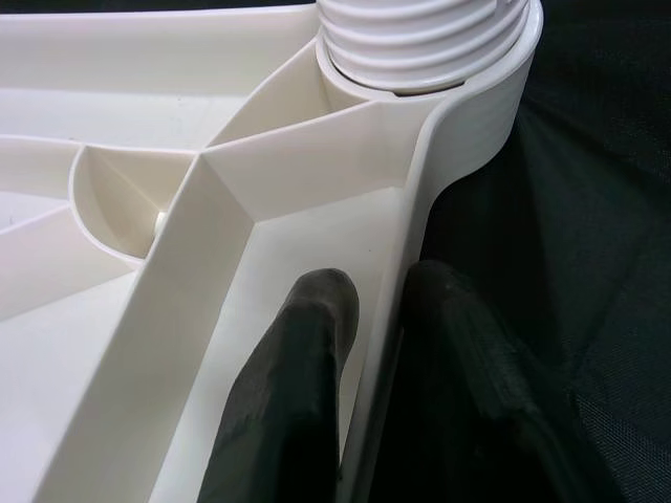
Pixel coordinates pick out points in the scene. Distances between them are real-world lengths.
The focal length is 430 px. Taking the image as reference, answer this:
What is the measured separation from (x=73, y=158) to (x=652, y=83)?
0.598ft

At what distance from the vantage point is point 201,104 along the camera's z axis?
0.619 ft

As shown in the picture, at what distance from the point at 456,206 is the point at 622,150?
0.047m

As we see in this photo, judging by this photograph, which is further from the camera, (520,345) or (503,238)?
(503,238)

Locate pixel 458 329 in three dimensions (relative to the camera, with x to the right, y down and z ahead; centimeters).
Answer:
(1.9, 1.2, 6.9)

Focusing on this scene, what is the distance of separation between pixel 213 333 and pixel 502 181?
0.099m

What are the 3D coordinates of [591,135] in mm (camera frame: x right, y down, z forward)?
(72, -34, 118)

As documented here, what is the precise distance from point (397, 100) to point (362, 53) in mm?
14

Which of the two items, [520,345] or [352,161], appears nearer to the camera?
[520,345]

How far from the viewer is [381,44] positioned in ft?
0.328

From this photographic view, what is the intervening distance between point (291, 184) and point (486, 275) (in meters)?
0.066

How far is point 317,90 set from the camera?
14.3 cm

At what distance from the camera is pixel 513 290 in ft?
0.350

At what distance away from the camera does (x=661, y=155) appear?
0.112m

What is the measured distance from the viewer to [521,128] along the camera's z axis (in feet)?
0.402

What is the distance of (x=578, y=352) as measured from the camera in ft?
0.317

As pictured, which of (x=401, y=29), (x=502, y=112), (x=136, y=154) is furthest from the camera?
(x=136, y=154)

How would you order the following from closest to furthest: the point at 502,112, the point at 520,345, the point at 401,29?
the point at 520,345 < the point at 401,29 < the point at 502,112

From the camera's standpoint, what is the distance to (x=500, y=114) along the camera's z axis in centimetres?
11.7

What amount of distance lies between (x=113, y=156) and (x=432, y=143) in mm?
108

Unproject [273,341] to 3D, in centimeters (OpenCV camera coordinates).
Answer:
(-1.1, 1.4, 6.7)

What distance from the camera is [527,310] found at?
0.341ft

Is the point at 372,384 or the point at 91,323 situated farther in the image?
the point at 91,323
